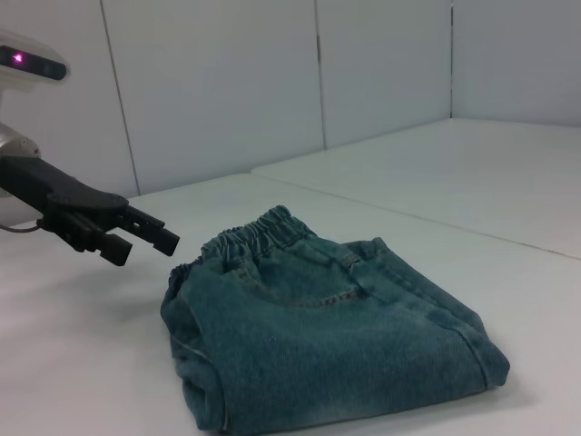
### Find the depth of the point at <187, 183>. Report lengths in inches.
37.5 in

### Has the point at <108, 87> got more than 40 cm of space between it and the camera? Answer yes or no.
Yes

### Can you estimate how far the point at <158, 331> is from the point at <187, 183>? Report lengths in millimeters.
510 mm

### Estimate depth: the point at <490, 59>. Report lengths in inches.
47.3 in

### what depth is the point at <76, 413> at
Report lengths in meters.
0.378 m

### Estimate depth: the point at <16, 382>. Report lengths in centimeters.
41.9 cm

